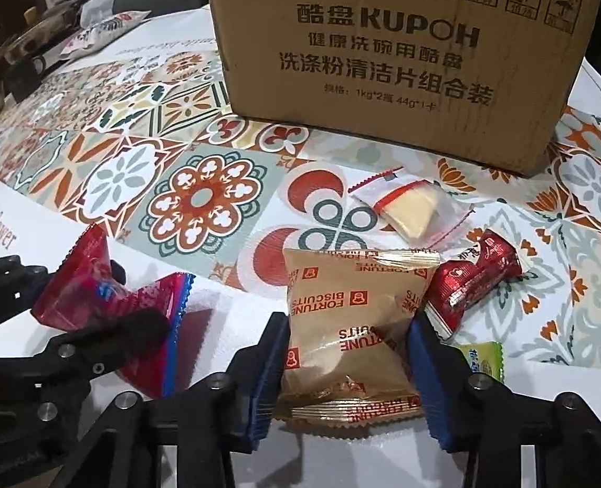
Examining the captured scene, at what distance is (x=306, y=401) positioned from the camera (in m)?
0.097

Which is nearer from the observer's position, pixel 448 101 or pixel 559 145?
pixel 448 101

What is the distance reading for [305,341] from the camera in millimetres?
100

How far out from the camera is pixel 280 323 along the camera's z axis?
10.9 centimetres

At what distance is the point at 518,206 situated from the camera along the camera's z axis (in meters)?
0.167

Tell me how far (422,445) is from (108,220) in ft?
0.752

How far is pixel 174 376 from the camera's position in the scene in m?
0.136

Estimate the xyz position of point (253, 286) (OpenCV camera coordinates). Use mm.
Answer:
(-23, 21, 159)

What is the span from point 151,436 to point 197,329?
0.273ft

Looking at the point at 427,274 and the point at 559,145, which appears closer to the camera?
the point at 427,274

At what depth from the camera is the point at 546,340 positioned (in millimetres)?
119

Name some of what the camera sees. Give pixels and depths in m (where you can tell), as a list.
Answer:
- brown cardboard box [396, 50]: 0.150 m
- dark red candy [475, 281]: 0.126 m
- tiled tablecloth [186, 186]: 0.208 m
- green packet [483, 359]: 0.115 m
- pale wedge [412, 207]: 0.163 m
- patterned bag [102, 29]

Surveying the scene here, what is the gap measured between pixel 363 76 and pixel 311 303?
0.141 m

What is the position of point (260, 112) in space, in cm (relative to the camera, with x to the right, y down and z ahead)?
(-3.3, -9.9, 23.2)

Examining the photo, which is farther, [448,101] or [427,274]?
[448,101]

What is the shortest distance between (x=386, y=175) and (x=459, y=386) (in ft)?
0.472

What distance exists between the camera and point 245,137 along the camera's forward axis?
0.763 feet

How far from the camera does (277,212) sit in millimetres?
185
